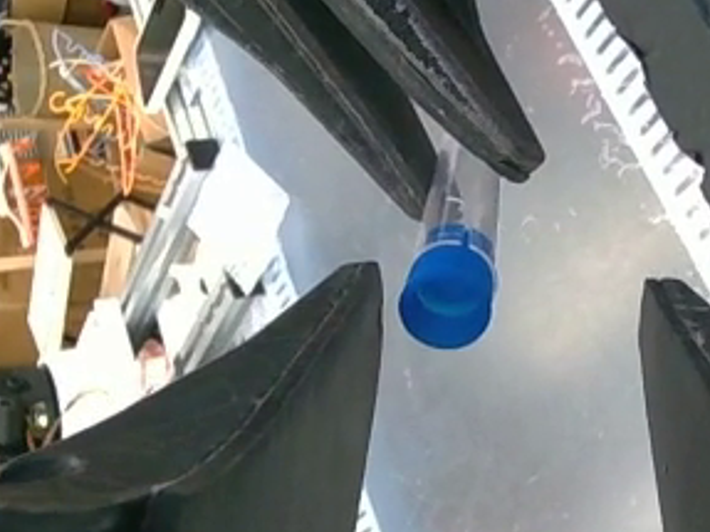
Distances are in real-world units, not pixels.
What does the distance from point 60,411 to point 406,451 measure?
526 mm

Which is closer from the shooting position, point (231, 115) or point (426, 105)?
point (426, 105)

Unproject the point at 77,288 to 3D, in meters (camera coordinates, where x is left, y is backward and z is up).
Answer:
(0.805, -3.070, -0.056)

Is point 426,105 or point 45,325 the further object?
point 45,325

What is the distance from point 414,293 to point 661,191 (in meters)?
0.296

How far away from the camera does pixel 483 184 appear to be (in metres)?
0.162

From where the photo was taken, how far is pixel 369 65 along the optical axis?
163 millimetres

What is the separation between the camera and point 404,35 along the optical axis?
15.4cm

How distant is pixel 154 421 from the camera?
9.0 centimetres

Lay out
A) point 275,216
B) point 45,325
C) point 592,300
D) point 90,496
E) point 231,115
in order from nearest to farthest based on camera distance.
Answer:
point 90,496 → point 592,300 → point 275,216 → point 231,115 → point 45,325

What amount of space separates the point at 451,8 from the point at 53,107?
3354mm

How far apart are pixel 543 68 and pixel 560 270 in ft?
0.329

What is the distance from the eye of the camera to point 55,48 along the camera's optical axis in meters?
3.399

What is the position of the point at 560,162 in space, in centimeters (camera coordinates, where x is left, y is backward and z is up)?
(-9.9, -46.0, 5.0)

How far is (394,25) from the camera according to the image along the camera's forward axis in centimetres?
15.4

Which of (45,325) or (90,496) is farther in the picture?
(45,325)

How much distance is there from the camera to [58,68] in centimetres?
337.1

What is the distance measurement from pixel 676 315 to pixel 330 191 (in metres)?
0.556

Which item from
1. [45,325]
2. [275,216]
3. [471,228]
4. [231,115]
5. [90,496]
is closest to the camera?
[90,496]

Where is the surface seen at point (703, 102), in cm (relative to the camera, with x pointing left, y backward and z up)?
(-14.3, -37.8, 6.7)

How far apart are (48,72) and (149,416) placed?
3498mm

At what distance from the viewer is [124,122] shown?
311.1 cm

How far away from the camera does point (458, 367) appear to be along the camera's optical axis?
1.824 ft
